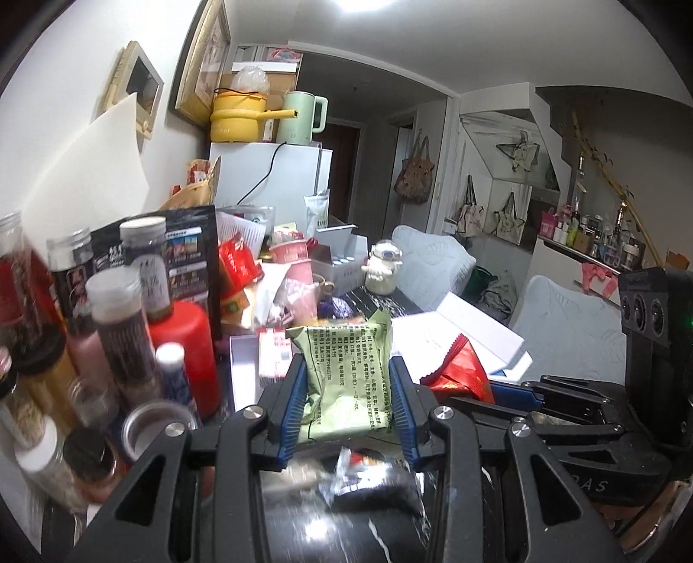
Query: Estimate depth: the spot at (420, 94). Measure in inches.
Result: 71.4 inches
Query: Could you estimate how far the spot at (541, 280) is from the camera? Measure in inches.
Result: 24.6 inches
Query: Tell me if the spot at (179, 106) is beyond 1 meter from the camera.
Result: No
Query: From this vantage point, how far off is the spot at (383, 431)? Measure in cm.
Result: 10.1 centimeters
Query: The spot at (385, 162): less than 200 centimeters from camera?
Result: No
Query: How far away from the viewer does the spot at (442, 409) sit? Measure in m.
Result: 0.079 meters
